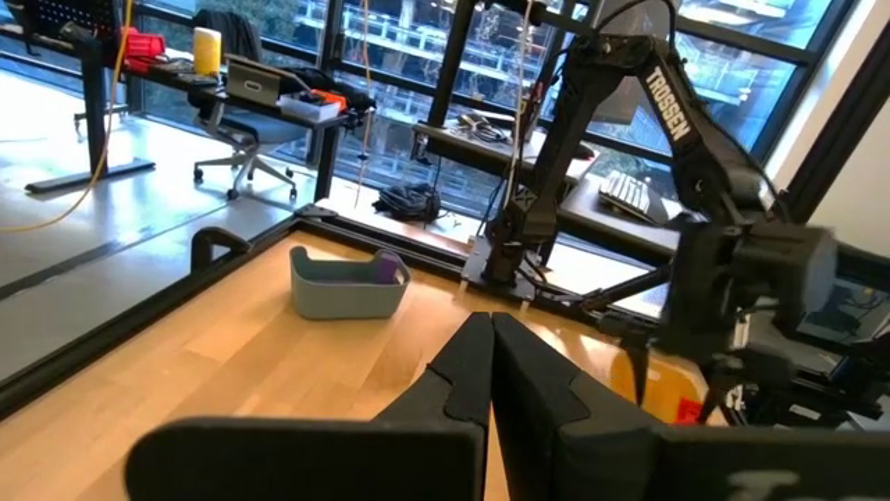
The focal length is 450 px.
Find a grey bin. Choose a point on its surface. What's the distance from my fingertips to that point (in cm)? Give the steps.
Where the fingertips would meet: pixel (491, 333), depth ~ 11.0 cm
Grey bin: pixel (341, 290), depth ~ 56.5 cm
Forward = object depth - fingertip depth = 56.5 - 11.0 = 45.5 cm
Right of the fingertips ~ -14.6 cm
Down from the fingertips ~ 2.5 cm
Straight-line distance = sqrt(forward**2 + right**2 + down**2) = sqrt(45.5**2 + (-14.6)**2 + 2.5**2) = 47.9 cm
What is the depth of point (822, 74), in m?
2.819
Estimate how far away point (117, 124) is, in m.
3.443
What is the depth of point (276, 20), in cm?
334.5
